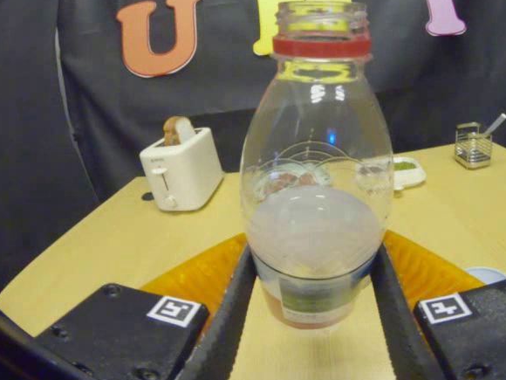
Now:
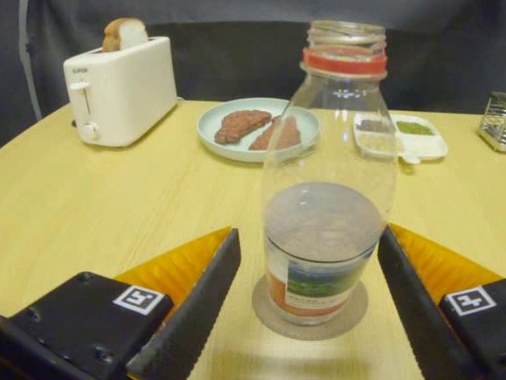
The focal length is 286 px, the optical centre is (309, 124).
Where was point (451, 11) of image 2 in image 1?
[420, 63]
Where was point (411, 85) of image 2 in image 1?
[398, 133]
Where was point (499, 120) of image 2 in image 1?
[468, 145]
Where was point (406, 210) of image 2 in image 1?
[397, 220]
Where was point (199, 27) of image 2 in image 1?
[228, 115]
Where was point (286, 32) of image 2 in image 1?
hidden
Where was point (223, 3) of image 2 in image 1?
[242, 92]
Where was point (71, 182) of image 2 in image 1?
[164, 235]
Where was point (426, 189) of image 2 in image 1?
[411, 208]
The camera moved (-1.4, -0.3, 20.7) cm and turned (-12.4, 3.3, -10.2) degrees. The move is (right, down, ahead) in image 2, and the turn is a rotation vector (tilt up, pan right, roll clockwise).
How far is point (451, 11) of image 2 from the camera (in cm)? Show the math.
Match in image 1: (420, 63)
Lens distortion: too large to triangulate
Depth by eye ~ 67.6 cm
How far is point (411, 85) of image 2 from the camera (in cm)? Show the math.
Match in image 1: (398, 133)
Lens distortion: too large to triangulate
Depth by eye ~ 75.7 cm
